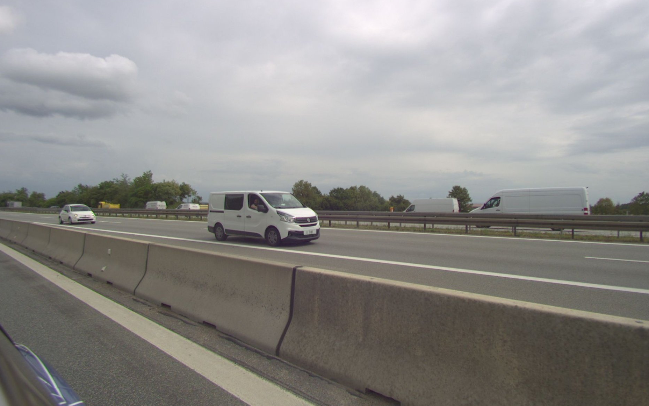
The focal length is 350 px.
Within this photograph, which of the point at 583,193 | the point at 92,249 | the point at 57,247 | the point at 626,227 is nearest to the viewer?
the point at 92,249

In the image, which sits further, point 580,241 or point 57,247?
point 580,241

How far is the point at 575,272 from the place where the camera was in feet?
23.5

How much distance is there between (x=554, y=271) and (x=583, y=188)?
655 inches

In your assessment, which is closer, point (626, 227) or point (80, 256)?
point (80, 256)

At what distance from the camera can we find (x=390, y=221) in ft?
59.3

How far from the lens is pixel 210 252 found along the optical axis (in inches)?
433

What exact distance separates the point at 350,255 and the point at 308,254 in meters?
1.20

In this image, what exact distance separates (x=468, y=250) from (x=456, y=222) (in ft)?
18.7

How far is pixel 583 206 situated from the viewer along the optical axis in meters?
20.1

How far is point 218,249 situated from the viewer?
37.6 feet

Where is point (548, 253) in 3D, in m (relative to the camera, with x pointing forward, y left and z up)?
(9.90, -6.33, -1.38)

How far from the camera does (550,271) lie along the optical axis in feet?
24.0

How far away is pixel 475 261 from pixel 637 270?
3.12 metres

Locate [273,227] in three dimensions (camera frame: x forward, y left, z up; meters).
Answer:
(13.06, 1.91, -0.90)

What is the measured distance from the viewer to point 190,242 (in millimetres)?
13712

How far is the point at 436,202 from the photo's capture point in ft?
124

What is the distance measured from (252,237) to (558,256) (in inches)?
373

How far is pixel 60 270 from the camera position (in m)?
7.90

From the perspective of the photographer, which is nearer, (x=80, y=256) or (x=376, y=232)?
(x=80, y=256)

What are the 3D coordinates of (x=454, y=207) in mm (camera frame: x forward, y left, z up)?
(36569, -13635, -508)

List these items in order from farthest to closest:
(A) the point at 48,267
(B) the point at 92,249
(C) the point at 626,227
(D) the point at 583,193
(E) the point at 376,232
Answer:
1. (D) the point at 583,193
2. (E) the point at 376,232
3. (C) the point at 626,227
4. (A) the point at 48,267
5. (B) the point at 92,249

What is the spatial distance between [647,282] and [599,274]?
29.8 inches
